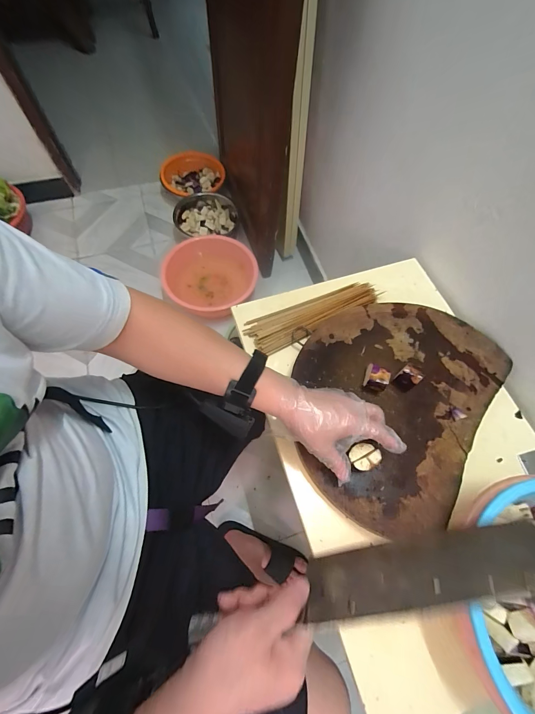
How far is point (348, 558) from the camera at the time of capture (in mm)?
308

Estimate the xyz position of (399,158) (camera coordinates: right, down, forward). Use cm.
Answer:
(38.4, -57.6, 88.1)

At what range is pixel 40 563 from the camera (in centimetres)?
26.1

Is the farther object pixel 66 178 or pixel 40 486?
pixel 66 178

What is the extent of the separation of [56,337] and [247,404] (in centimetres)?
20.9

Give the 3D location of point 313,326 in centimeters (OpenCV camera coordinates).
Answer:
(8.4, -5.6, 54.9)

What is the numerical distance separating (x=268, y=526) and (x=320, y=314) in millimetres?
658

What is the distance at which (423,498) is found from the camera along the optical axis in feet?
1.383

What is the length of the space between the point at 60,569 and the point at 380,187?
1196 mm

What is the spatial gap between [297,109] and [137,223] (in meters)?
0.787

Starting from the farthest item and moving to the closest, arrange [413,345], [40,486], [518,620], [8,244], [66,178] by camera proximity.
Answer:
[66,178] > [413,345] > [518,620] > [40,486] > [8,244]

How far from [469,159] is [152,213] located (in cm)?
120.2

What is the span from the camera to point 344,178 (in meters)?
1.117

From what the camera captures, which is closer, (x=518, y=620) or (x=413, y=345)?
(x=518, y=620)

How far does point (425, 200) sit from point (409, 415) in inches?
31.04

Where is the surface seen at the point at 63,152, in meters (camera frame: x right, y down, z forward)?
(-0.831, -0.833, 1.236)

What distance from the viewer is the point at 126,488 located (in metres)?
0.386

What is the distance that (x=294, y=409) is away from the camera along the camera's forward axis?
363 mm

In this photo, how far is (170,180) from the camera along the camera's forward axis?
1404 mm

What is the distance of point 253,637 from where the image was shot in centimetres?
22.6

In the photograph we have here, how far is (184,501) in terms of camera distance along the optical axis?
1.478 feet

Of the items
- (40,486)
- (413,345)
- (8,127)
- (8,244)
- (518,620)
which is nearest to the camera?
(8,244)

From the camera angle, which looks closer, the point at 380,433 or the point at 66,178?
the point at 380,433
